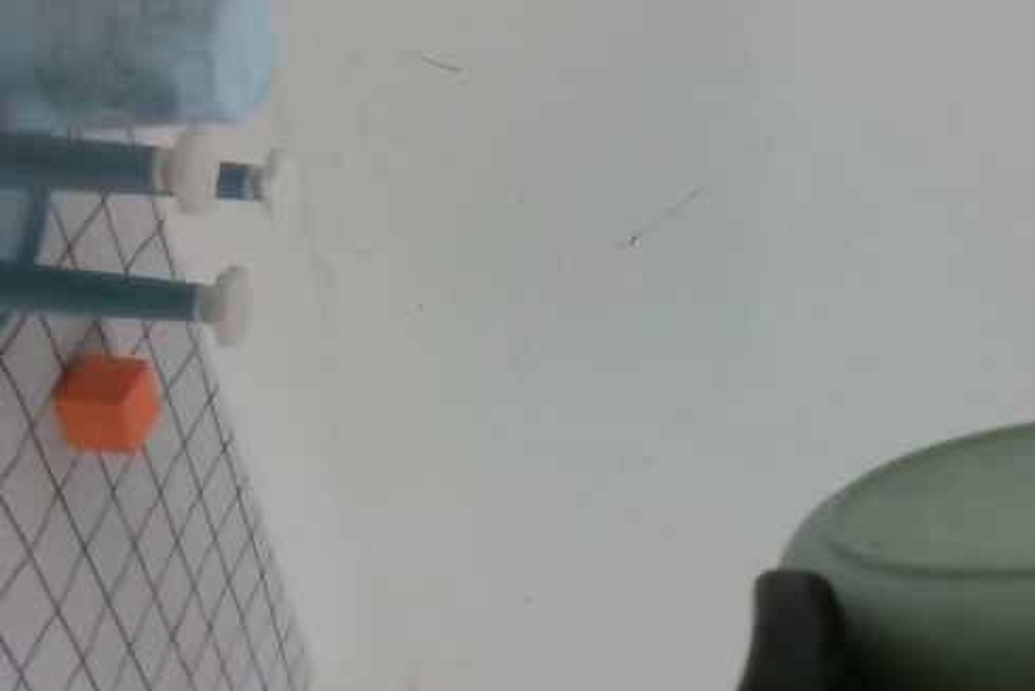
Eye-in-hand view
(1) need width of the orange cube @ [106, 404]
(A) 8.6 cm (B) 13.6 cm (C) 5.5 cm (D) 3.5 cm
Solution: C
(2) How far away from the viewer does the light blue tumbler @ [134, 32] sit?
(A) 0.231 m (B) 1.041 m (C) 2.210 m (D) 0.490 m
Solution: D
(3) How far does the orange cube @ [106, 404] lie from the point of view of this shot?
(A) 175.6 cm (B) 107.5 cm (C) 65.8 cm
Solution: C
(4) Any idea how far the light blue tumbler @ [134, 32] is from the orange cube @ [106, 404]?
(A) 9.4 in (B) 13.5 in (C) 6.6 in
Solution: A
